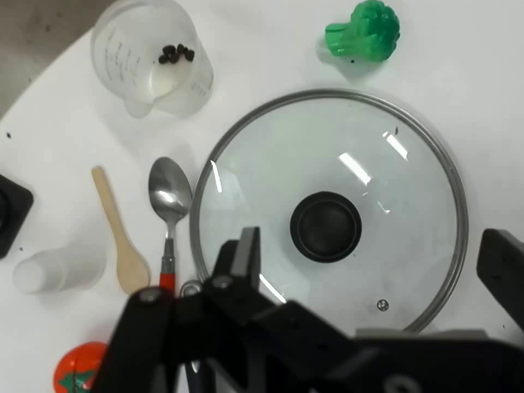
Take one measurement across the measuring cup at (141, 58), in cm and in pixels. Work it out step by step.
True size ~ 9.1 cm
Opposite edges: (92, 59), (208, 57)
Size in the image = sqrt((208 - 92)**2 + (59 - 57)**2) = 116 px
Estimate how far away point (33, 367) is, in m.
0.392
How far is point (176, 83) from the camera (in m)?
0.390
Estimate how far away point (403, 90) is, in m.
0.372
